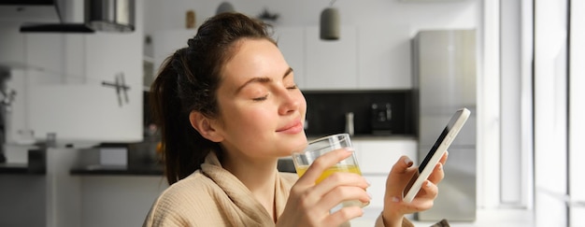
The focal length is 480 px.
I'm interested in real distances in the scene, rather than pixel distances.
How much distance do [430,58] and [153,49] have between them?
318 centimetres

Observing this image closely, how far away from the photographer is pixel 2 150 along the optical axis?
7.63 ft

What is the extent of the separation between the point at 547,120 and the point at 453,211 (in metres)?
1.64

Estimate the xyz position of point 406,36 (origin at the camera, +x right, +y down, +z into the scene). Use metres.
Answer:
(1.30, -0.88, 5.47)

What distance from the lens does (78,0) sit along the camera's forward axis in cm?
461

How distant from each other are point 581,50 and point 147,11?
4881mm

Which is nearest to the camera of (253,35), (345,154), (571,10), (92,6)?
(345,154)

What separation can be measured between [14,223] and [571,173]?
11.6ft

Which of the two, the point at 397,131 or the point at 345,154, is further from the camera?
the point at 397,131

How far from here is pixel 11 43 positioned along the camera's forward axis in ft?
8.07

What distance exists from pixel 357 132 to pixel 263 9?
194 cm

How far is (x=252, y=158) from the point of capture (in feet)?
3.18

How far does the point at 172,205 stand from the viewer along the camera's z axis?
0.82 m

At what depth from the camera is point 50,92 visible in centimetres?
387

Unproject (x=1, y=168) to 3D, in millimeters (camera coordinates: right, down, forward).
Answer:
(-1445, 274, 2361)

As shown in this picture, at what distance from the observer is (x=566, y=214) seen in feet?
11.3

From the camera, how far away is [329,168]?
2.59 feet

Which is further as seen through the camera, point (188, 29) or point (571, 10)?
point (188, 29)

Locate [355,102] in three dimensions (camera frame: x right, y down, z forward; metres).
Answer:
(0.80, -0.14, 6.01)

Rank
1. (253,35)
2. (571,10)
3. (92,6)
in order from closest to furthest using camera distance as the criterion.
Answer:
1. (253,35)
2. (92,6)
3. (571,10)

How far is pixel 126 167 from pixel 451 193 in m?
3.36

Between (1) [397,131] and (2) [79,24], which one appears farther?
(1) [397,131]

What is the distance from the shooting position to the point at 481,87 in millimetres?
5715
